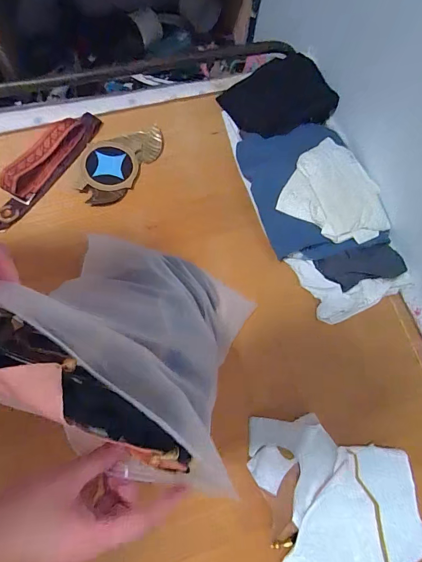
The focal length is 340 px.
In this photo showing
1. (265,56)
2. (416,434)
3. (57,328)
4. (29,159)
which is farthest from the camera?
(265,56)

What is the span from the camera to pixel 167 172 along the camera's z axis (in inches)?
28.09

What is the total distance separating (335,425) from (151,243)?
0.464 meters

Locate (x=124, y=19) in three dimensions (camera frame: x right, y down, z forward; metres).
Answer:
(-0.283, -0.860, 1.127)

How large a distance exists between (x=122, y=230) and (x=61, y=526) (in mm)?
491

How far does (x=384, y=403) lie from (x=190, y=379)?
416 mm

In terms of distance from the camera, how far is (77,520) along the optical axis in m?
0.248

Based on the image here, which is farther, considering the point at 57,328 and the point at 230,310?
the point at 230,310

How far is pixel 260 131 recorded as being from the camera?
2.392 ft

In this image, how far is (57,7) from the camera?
43.96 inches

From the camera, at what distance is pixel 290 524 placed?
517 mm

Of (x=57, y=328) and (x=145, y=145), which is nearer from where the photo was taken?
(x=57, y=328)

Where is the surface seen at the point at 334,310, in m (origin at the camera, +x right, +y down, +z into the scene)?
(0.224, 0.054, 0.624)

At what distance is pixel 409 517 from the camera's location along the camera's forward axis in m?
0.518

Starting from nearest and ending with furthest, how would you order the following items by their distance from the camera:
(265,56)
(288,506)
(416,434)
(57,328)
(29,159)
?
(57,328)
(288,506)
(416,434)
(29,159)
(265,56)

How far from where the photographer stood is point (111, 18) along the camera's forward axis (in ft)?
3.687

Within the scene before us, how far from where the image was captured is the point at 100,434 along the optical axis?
0.295 metres

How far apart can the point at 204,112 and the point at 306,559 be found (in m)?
0.841

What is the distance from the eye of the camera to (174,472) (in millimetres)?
314

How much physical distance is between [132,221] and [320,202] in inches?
14.01

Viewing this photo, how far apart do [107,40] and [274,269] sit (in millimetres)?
1064

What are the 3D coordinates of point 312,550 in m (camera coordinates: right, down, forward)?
(0.151, 0.403, 0.512)

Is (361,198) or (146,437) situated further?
(361,198)
